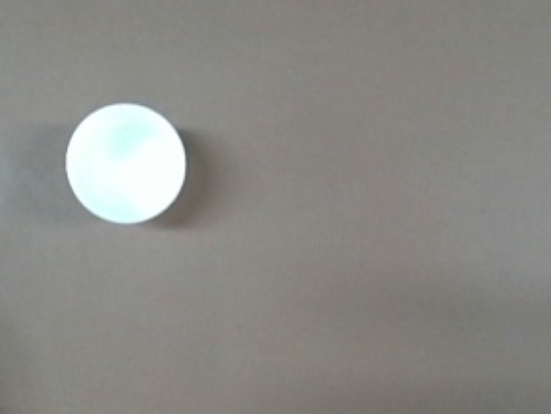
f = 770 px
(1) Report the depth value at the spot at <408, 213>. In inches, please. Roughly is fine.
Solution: That's 23 in.
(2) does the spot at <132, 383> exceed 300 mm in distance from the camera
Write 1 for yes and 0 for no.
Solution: 1
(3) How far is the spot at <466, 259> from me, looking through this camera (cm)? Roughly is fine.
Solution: It's about 60 cm away.
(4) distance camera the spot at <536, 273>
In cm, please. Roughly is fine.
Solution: I'd say 60 cm.
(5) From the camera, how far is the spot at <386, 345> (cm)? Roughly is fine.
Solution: I'd estimate 59 cm.
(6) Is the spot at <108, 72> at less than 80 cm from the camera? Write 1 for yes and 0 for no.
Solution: 1
